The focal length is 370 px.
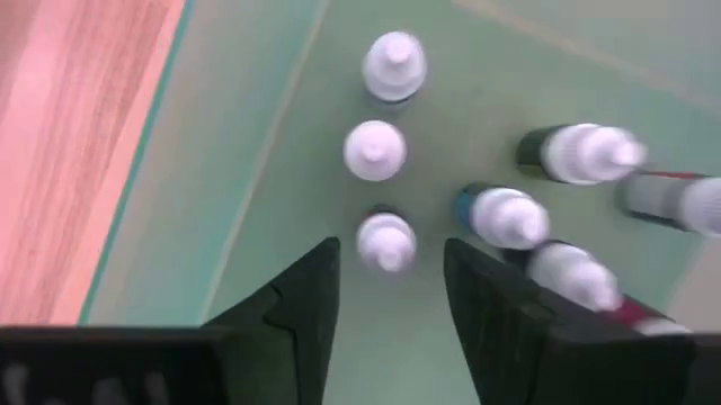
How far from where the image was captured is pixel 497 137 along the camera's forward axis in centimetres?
14.0

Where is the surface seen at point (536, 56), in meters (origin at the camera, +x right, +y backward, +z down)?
(0.067, -0.136, -0.054)

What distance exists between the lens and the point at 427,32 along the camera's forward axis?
13.7 cm

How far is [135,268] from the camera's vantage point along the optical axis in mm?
152

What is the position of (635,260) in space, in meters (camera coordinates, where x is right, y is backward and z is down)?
(0.109, -0.143, 0.023)

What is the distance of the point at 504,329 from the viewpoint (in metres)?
0.074

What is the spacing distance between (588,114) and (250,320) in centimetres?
14.0

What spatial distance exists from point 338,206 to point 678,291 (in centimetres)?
13.9

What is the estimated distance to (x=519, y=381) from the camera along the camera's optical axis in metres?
0.068

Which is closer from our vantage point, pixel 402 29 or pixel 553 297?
pixel 553 297

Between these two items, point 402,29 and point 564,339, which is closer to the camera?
point 564,339

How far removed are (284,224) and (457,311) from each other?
7.6cm

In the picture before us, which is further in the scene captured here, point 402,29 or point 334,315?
point 402,29

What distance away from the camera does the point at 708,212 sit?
106 mm

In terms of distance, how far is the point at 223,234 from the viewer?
0.149m

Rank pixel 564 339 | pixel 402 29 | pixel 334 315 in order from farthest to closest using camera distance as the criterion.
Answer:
pixel 402 29
pixel 334 315
pixel 564 339

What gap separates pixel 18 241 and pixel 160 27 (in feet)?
0.355

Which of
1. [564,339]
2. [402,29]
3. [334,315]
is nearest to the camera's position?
[564,339]

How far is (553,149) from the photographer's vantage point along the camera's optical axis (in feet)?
0.365

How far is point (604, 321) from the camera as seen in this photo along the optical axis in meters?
0.061

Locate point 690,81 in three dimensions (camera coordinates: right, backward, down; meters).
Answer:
(0.123, -0.135, -0.045)

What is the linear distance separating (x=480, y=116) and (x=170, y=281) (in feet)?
0.465

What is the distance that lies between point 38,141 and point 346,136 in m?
0.126
